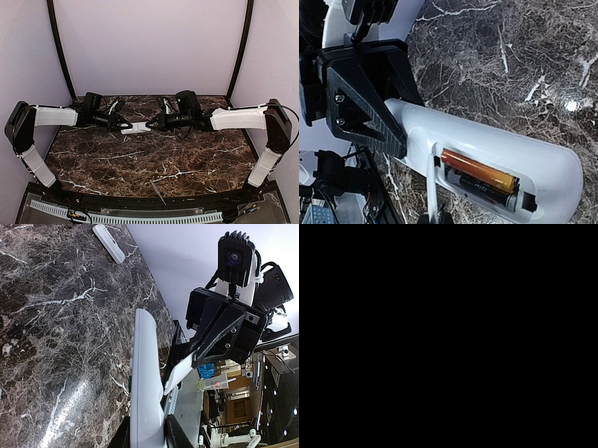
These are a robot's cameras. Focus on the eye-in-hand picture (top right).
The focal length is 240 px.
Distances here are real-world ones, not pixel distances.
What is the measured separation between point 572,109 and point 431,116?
0.17m

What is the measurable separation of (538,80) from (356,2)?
0.22m

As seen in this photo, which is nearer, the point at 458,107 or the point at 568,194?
the point at 568,194

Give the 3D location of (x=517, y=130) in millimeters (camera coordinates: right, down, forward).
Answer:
(83, 23, 284)

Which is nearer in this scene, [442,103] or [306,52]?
[306,52]

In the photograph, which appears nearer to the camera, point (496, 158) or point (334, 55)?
point (496, 158)

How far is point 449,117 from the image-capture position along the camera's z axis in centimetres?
13.3

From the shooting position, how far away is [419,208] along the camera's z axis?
384 mm

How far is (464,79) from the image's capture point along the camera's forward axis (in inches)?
15.04

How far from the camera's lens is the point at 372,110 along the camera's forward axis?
14.5cm

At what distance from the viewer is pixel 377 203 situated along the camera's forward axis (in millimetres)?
480

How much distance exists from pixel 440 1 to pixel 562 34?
33.6cm

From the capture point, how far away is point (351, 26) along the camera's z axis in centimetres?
16.5

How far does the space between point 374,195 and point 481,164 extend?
0.46 m

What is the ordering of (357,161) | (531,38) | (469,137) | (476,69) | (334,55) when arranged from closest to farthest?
(469,137)
(334,55)
(531,38)
(476,69)
(357,161)

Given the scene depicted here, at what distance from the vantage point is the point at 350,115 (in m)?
0.17

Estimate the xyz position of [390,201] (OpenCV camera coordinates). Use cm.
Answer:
(-11.7, 18.5, 46.1)

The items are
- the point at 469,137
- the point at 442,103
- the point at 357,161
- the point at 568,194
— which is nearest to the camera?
the point at 568,194

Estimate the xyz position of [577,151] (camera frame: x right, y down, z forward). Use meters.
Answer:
(0.132, 0.041, 0.220)

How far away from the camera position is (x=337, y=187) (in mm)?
450

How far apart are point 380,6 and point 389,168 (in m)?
0.40

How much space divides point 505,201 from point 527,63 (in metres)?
0.23

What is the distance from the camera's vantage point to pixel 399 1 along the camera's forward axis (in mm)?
583
